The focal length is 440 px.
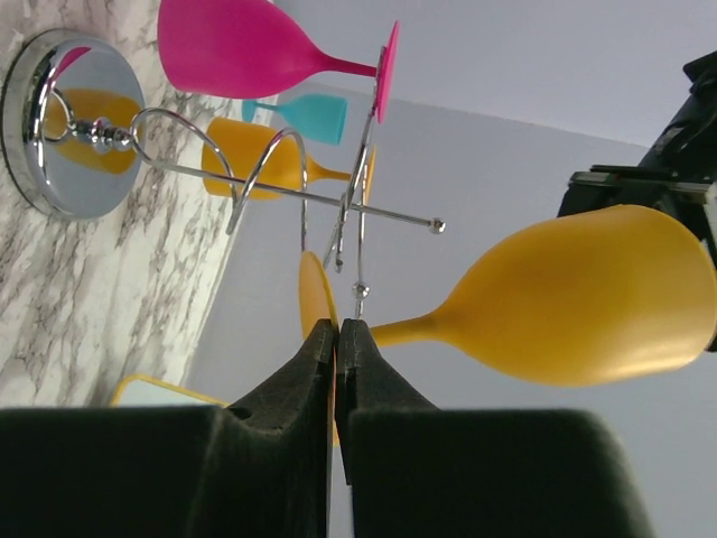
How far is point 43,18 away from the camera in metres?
0.303

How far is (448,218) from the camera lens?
2.978 ft

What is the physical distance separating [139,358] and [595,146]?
39.49 inches

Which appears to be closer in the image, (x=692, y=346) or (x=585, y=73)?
(x=692, y=346)

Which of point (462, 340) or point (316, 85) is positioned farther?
point (316, 85)

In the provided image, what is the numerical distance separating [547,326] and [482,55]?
0.825 m

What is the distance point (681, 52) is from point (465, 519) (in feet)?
3.314

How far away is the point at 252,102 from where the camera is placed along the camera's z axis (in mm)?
760

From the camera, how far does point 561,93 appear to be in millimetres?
902

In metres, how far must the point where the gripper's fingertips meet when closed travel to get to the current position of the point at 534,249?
0.092

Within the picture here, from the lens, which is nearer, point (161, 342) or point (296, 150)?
point (296, 150)

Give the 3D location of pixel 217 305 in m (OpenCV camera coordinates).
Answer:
(-0.263, 0.063, 0.814)

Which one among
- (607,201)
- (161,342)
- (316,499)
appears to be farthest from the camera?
(161,342)

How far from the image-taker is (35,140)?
297 mm

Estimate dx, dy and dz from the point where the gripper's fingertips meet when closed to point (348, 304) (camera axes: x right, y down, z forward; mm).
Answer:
(-15, 44, 677)

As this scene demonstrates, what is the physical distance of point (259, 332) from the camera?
2.632ft

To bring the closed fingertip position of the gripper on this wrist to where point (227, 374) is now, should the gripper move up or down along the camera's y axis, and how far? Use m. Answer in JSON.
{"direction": "down", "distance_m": 0.164}

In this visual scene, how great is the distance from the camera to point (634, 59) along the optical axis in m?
0.798

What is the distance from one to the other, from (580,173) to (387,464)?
0.293 m

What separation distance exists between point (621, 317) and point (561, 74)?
852 millimetres

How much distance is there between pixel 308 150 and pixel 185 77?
628mm

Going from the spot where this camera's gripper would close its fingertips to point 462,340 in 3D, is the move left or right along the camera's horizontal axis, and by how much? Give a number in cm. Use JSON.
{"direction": "right", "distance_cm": 4.9}

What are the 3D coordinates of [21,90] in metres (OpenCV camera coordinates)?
(-0.223, -0.119, 0.286)

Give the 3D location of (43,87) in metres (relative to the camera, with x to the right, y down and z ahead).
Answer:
(-0.214, -0.123, 0.294)

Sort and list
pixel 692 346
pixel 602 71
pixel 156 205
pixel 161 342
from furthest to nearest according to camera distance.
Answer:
1. pixel 602 71
2. pixel 161 342
3. pixel 156 205
4. pixel 692 346

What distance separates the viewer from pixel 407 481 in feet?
0.101

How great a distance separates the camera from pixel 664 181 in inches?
9.58
